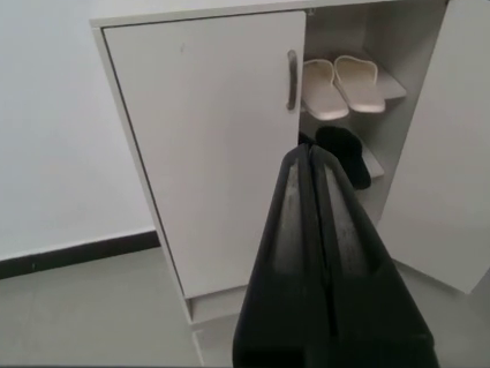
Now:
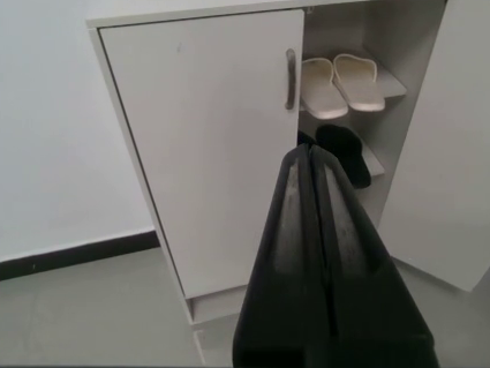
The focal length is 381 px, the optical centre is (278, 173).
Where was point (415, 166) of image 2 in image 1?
[415, 168]
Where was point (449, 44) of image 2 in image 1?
[449, 46]
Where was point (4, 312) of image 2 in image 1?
[2, 311]
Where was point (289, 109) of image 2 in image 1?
[290, 109]
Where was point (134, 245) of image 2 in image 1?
[133, 244]
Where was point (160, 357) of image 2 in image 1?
[159, 357]
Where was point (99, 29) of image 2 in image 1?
[103, 29]
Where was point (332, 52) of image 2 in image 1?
[333, 53]
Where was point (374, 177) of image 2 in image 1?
[373, 178]
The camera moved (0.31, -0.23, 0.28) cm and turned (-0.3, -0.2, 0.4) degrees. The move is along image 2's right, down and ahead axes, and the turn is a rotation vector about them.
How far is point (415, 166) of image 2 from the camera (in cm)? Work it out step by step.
Match in image 1: (415, 168)
Lens distortion: small
With the camera's turn undone = (415, 168) rotated by (0.3, 0.2, -0.4) degrees = (416, 165)
Shift in x = 416 - 415 = 1 px, too small to triangulate
Estimated depth ≈ 78.5 cm
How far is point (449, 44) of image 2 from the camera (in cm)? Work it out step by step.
Match in image 1: (449, 46)
Lens distortion: small
With the camera's turn undone = (449, 46) rotated by (0.3, 0.2, -0.4) degrees = (450, 42)
Shift in y = 42 - 44 = -2 px, too small to triangulate
Estimated depth ≈ 60.6 cm
